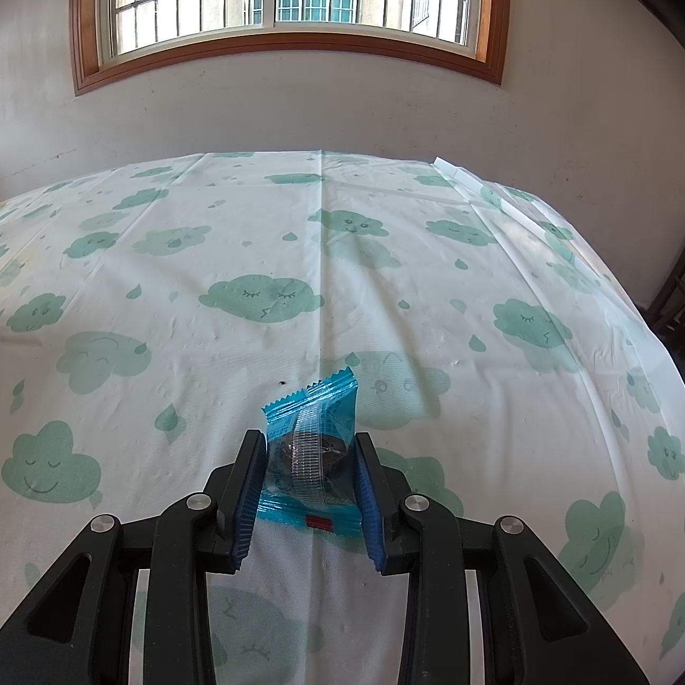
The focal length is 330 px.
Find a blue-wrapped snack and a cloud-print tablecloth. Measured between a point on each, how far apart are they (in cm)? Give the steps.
Blue-wrapped snack: pixel (312, 448), depth ≈ 10.1 cm
Cloud-print tablecloth: pixel (251, 300), depth ≈ 18.8 cm
Gap across the image ≈ 7.1 cm
Depth gap = 18.8 - 10.1 = 8.7 cm
Distance = √(gap across the image² + depth gap²) = √(7.1² + 8.7²) = 11.2 cm
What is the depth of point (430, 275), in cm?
21.1
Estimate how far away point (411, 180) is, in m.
0.348
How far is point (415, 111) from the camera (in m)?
0.782
